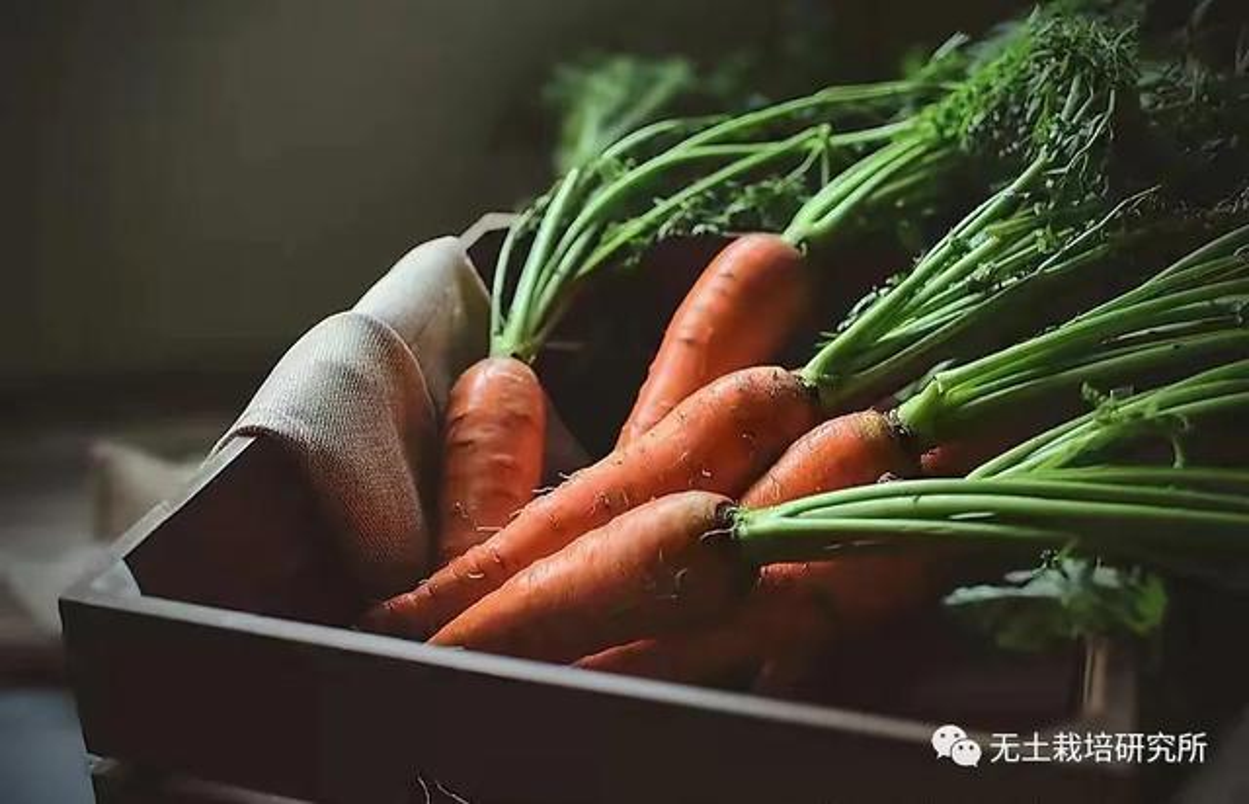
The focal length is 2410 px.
Check: the green carrot stem at (x=914, y=281) nearer than 1.6 m to camera?

Yes

Is the green leafy top at (x=1064, y=603) nearer than 0.3 m to the camera or not?

No

How much distance lies between the beige cloth at (x=385, y=410) and the green carrot stem at (x=914, y=281), point to point?

0.205 m

